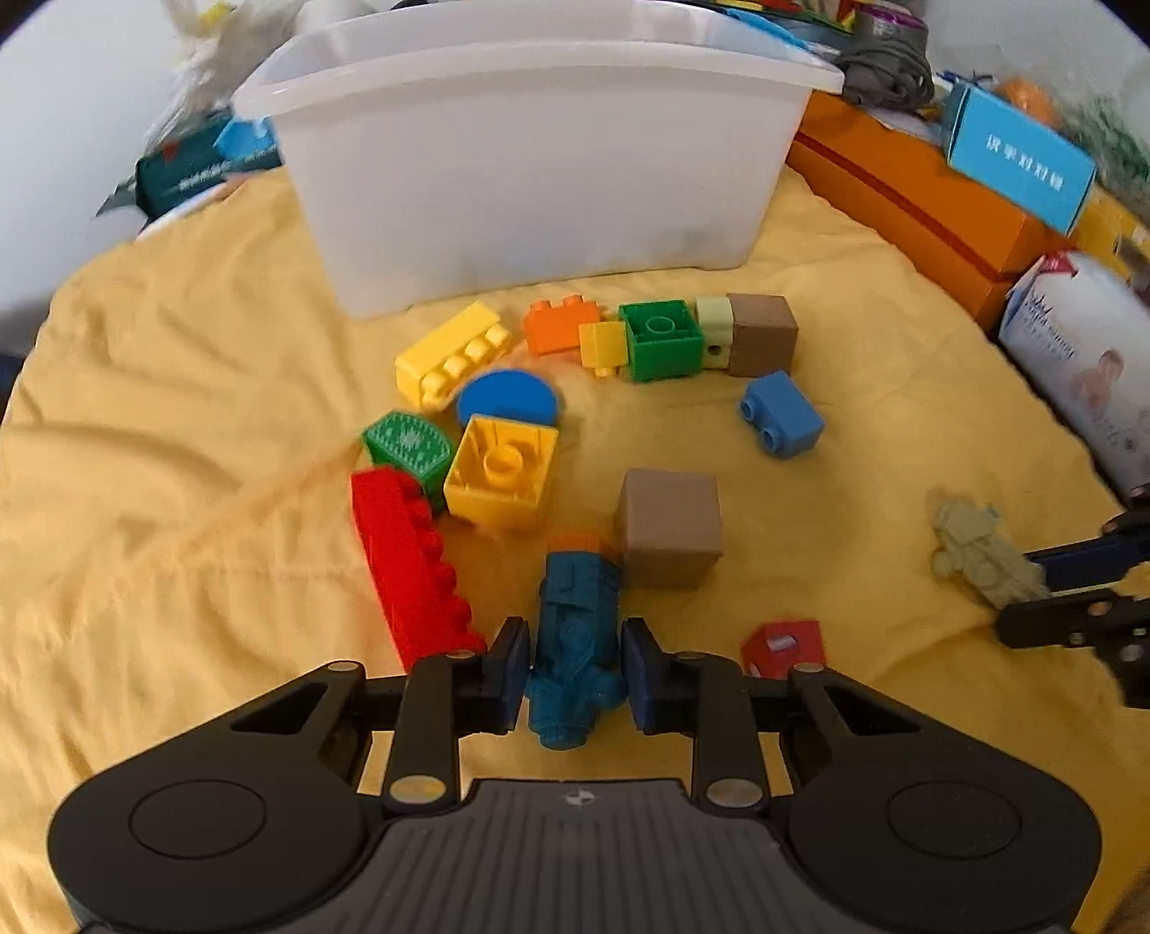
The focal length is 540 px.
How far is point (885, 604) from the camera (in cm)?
17.0
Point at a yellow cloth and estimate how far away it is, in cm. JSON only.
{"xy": [180, 504], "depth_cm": 17.9}
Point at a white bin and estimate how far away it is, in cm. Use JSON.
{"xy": [532, 159], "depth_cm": 19.3}
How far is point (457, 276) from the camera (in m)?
0.245
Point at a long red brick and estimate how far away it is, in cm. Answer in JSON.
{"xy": [410, 568], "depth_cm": 15.1}
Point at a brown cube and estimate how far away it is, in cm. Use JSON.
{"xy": [670, 529], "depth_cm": 15.8}
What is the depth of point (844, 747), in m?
0.066
